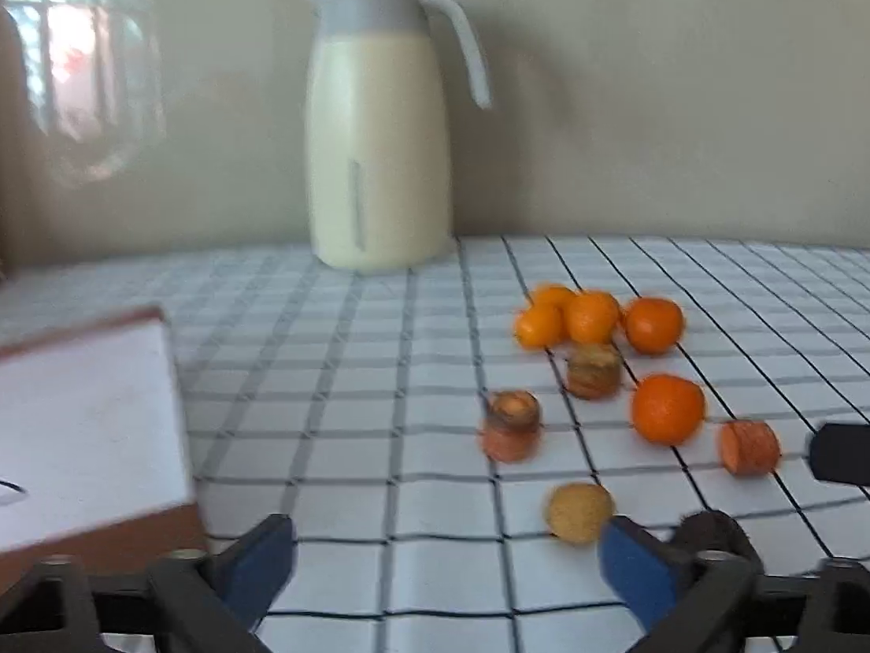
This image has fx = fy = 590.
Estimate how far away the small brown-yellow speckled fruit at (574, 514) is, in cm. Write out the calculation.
True size: about 2.6 cm
Endpoints: (559, 538), (595, 484)
Size in pixels = sqrt((595 - 559)^2 + (538 - 484)^2) = 65 px
Depth = focal length * true size / size in pixels = 590 * 2.6 / 65 = 23.6 cm
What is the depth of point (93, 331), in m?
0.325
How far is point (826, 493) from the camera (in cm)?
24.3
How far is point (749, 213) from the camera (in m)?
0.627
